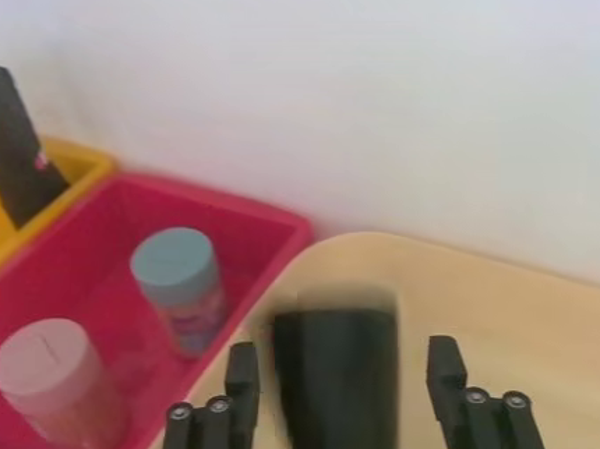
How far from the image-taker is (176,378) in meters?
0.360

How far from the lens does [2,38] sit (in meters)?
0.433

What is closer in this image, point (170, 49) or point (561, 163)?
point (561, 163)

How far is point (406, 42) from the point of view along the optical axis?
280 millimetres

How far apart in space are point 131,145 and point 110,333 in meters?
0.147

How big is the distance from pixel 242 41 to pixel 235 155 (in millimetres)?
87

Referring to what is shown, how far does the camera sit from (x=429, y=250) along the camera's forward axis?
32.6cm

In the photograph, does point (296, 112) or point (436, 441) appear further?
point (296, 112)

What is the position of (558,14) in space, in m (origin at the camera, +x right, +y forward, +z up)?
(0.111, 0.234, 0.090)

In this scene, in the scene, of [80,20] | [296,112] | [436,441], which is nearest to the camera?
[436,441]

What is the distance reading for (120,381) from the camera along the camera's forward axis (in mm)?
365

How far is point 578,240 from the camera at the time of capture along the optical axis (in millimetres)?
296

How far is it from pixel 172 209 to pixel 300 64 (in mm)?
158

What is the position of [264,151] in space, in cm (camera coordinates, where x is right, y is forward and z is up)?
(-2.3, 37.3, 4.9)

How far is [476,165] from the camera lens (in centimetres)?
30.4

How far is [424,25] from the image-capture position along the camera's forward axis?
27.0cm

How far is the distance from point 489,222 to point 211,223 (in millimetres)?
195

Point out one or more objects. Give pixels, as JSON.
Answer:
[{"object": "garbage bag", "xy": [334, 412]}]
